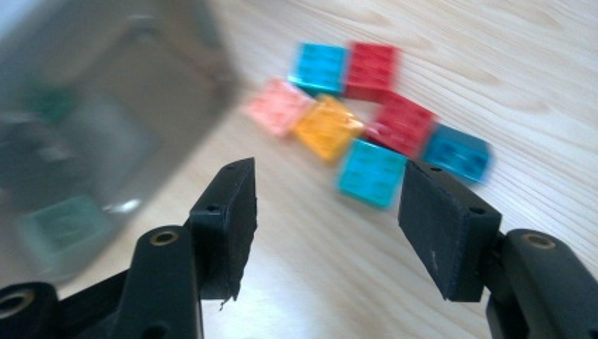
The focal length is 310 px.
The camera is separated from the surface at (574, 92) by 192 mm.
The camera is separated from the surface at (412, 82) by 207 mm.
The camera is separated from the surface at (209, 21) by 240 mm.
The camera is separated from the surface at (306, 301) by 179 mm.
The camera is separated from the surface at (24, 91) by 242 mm.
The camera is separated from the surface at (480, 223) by 69 mm.
